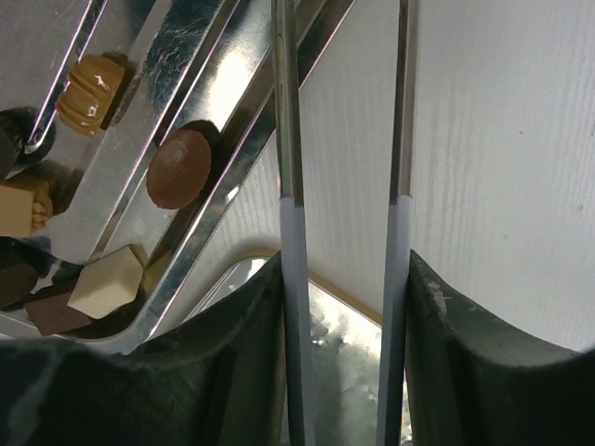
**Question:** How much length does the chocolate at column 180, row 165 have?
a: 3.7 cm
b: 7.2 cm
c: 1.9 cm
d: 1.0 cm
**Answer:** a

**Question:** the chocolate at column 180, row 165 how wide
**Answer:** 2.4 cm

